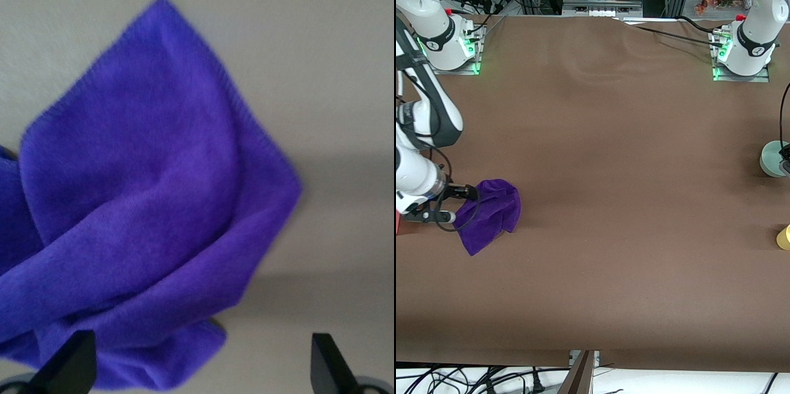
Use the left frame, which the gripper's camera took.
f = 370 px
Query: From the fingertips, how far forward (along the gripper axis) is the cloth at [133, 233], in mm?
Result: 41 millimetres
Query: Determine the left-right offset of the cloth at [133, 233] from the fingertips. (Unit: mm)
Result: left: 42 millimetres
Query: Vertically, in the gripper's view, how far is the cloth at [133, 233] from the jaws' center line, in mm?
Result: up: 41 millimetres
